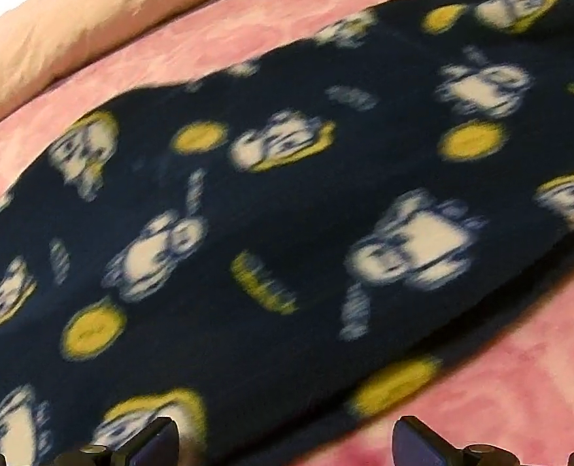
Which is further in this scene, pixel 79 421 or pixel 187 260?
pixel 187 260

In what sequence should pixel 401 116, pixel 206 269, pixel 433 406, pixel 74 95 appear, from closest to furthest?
pixel 433 406 < pixel 206 269 < pixel 401 116 < pixel 74 95

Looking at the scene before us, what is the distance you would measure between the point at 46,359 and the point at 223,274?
0.096 meters

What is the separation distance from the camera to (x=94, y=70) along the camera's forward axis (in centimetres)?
59.9

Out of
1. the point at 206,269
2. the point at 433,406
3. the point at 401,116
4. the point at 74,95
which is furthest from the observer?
the point at 74,95

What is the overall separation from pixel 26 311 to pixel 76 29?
0.508 meters

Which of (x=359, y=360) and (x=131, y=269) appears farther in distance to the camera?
(x=131, y=269)

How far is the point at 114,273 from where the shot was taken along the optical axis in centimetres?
23.0

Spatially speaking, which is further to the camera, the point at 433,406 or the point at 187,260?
the point at 187,260

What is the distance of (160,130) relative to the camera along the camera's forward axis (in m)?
0.301

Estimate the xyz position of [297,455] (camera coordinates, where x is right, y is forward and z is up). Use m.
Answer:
(0.004, 0.160, -0.077)

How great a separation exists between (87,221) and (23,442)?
0.140 meters

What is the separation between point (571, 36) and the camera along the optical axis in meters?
0.238

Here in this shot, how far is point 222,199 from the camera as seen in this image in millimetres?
250

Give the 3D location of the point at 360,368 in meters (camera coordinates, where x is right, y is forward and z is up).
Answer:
(0.025, 0.162, -0.046)

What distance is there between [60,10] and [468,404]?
2.381ft

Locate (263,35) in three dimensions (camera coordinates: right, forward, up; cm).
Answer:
(-2.3, 47.7, 20.5)

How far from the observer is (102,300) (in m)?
0.220

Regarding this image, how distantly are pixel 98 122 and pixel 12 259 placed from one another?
10.7cm

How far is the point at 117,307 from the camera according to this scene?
214 millimetres

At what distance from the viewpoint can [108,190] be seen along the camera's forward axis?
287mm

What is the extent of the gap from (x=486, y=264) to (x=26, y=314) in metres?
0.225

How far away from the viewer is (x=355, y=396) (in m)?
0.162
